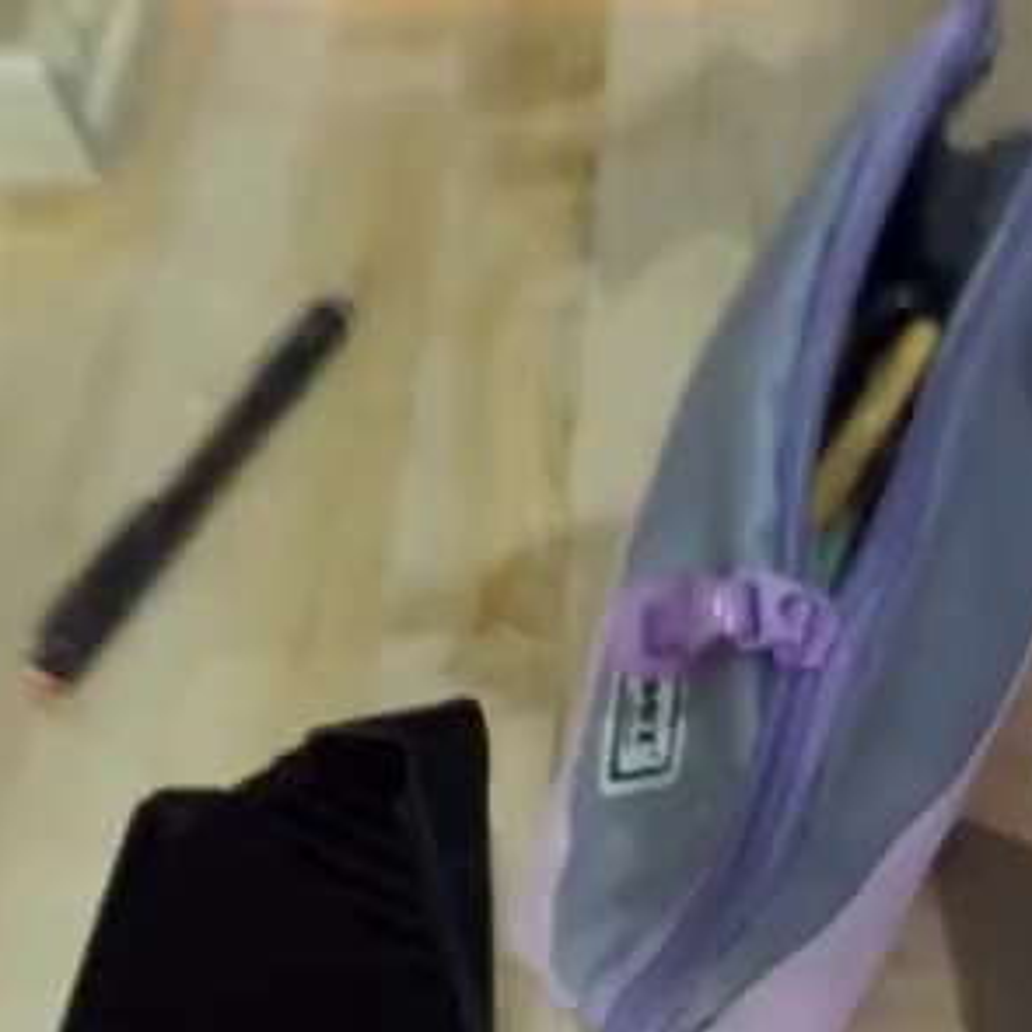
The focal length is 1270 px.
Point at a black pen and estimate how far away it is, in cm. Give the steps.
Pixel: (99, 596)
Edges: (36, 679), (337, 298)
Apparent span = sqrt((337 - 36)**2 + (679 - 298)**2) = 486 px
Physical span ~ 13.2 cm
Depth = focal length * physical span / apparent span = 1270 * 13.2 / 486 = 34.5 cm
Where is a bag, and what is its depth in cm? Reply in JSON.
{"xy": [799, 694], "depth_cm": 20.1}
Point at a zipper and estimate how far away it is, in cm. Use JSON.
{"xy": [645, 1030], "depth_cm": 23.8}
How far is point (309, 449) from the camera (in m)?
0.343
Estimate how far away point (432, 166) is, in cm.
38.3
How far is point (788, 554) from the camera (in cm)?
21.3
